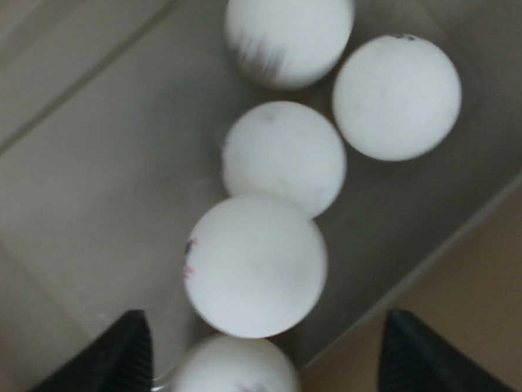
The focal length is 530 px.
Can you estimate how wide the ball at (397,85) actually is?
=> 41 mm, roughly.
